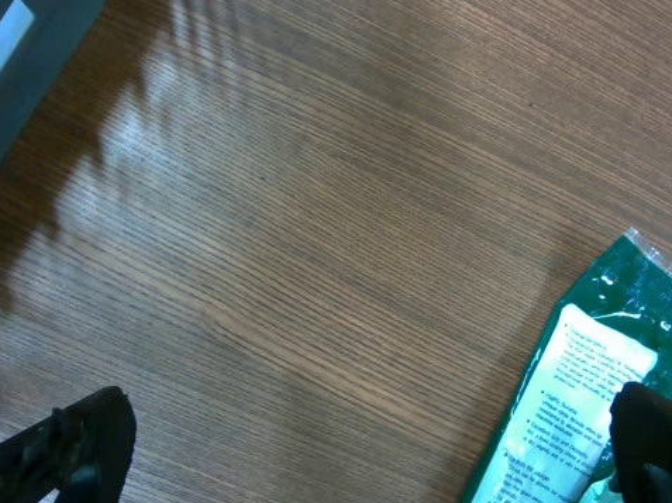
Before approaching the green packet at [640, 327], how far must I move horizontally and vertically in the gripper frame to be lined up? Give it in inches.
right 5.2 / down 2.4
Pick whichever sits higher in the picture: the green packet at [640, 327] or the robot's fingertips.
the green packet at [640, 327]
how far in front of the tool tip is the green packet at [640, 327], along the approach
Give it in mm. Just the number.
115
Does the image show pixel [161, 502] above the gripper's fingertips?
no
